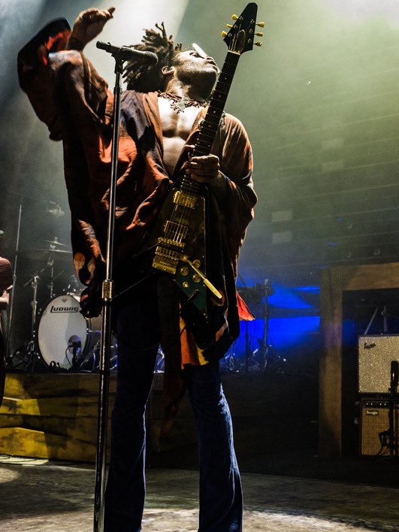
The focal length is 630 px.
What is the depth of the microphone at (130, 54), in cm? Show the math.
Edge pixels: (96, 47), (158, 59)
True size across the line of sight ≈ 19.1 cm
Size in pixels = √((158 − 96)² + (59 − 47)²) = 63 px
Depth = focal length × true size ÷ size in pixels = 630 × 19.1 ÷ 63 = 191.0 cm
